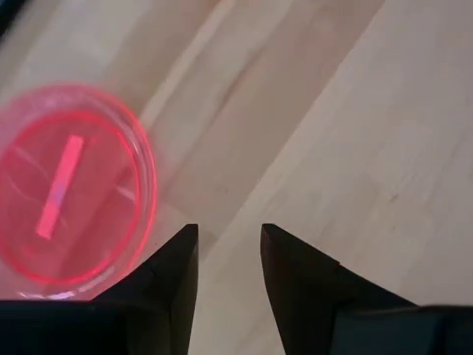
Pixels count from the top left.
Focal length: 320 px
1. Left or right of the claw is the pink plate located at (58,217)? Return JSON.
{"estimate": "left"}
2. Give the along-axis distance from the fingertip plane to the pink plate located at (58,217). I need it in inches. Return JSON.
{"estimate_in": 4.2}
